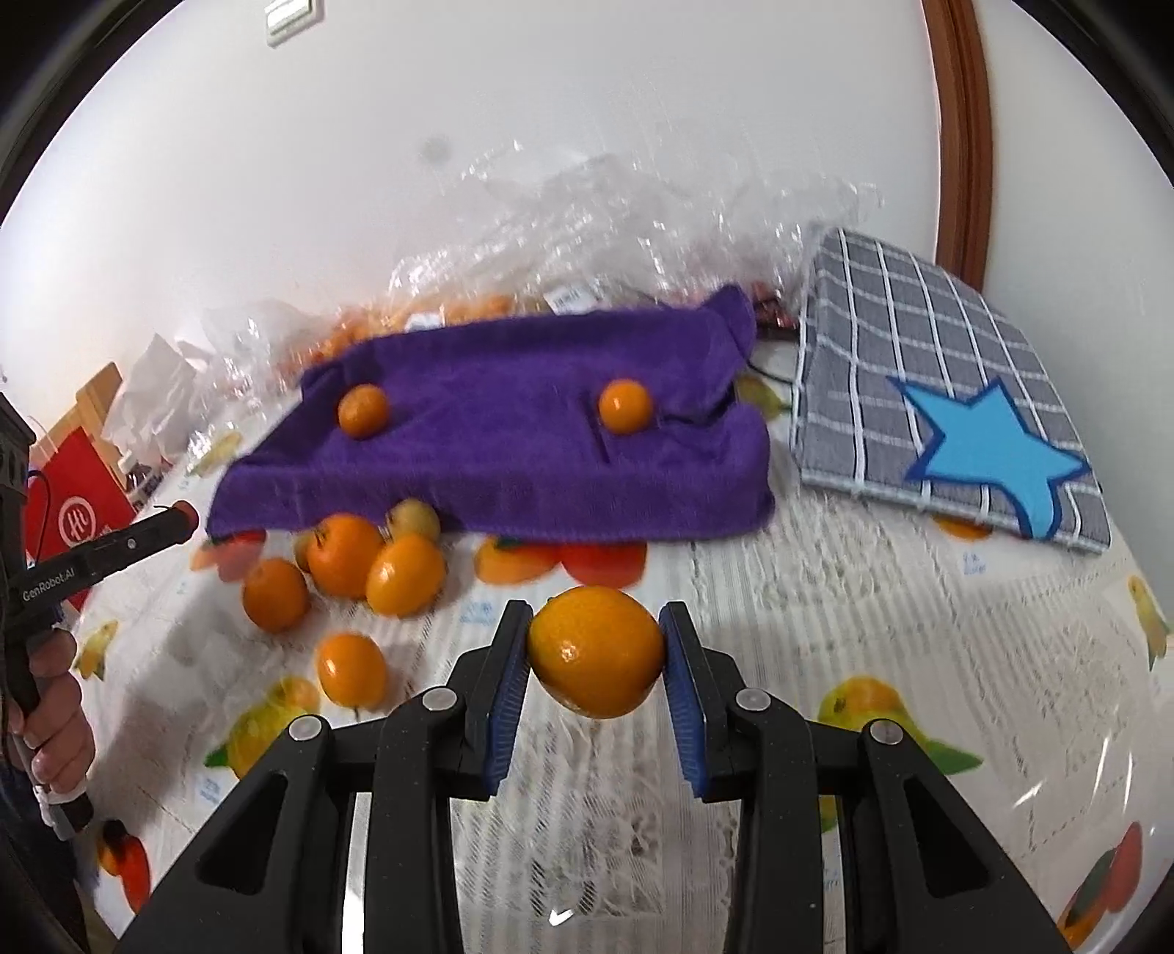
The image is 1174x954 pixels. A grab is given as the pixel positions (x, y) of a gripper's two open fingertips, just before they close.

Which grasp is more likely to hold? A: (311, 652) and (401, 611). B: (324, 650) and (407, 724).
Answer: B

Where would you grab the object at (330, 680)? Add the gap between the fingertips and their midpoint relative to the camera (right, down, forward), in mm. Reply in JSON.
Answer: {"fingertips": [[328, 728], [400, 634]], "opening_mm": 55, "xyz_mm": [-99, 77, 163]}

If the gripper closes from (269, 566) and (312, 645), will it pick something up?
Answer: Yes

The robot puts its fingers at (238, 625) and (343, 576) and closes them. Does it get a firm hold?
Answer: No

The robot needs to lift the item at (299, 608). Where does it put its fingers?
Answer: [[257, 664], [293, 555]]

